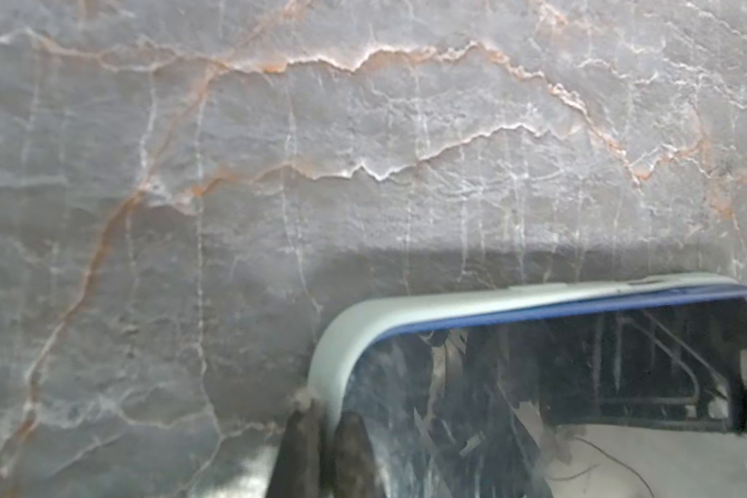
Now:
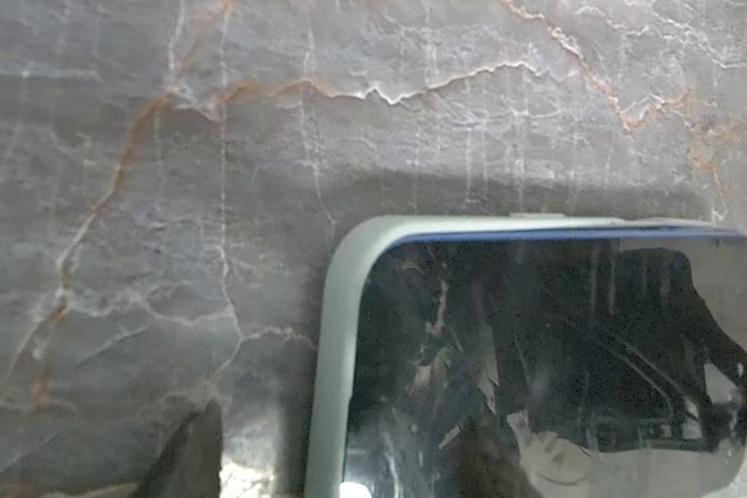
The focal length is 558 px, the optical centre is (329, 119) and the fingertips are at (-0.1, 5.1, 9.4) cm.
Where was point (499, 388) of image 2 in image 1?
[496, 477]
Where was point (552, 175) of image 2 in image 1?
[555, 238]
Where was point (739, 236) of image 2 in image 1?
out of view
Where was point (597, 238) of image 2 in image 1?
[599, 310]
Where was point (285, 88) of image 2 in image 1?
[265, 174]
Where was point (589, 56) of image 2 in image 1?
[594, 110]
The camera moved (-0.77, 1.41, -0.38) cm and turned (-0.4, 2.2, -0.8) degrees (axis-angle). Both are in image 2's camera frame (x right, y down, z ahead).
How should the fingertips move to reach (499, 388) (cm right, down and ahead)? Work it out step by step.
Match in image 1: (496, 477)
Lens distortion: small
Corrected for the turn = (496, 477) rotated by (0.4, -2.2, 0.8) degrees = (467, 470)
Disparity in y = 470 − 388 = 82 px
Pixels from centre = 470 − 119 = 351 px
Depth = (focal length × move down − pixels from centre × move ahead) / disparity = (558 × 1.41 − 351 × (-0.38)) / 82 = (786.78 − (-133.38)) / 82 = 920.16 / 82 = 11.2 cm
Right of the camera ≈ 3.4 cm
Down from the camera ≈ 5.1 cm
Offset = (right, down, depth) − fingertips = (3.4, 5.1, 11.2) − (-0.1, 5.1, 9.4) = (3.5, 0.0, 1.8) cm
Between the fingers? no
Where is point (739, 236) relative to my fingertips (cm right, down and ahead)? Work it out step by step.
Match in image 1: out of view, so can't triangulate
Depth by eye ≈ 16.7 cm
Right of the camera ≈ 12.2 cm
Down from the camera ≈ 3.3 cm
Offset = (right, down, depth) − fingertips = (12.2, 3.3, 16.7) − (-0.1, 5.1, 9.4) = (12.3, -1.8, 7.3) cm
Between the fingers? no
